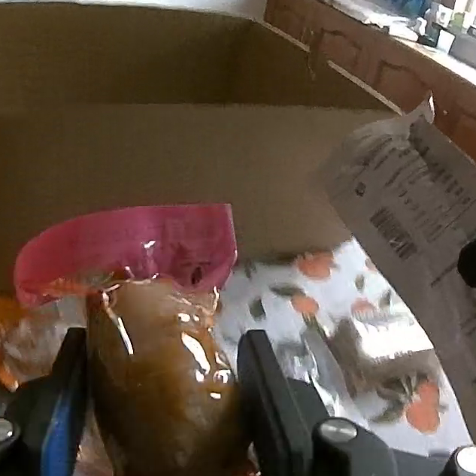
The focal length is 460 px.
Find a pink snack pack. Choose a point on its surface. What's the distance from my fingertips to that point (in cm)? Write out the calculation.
Where the fingertips would meet: pixel (168, 344), depth ≈ 13.1 cm
Pink snack pack: pixel (186, 242), depth ≈ 12.4 cm
Forward = object depth - fingertip depth = 12.4 - 13.1 = -0.7 cm
Right of the fingertips ≈ 0.5 cm
Down from the fingertips ≈ -3.0 cm
Straight-line distance = √(forward² + right² + down²) = √((-0.7)² + 0.5² + (-3.0)²) = 3.1 cm
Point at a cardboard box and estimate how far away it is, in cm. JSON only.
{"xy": [49, 113], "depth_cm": 19.7}
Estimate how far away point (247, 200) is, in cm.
28.4
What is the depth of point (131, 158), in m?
0.230
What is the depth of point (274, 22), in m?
2.098
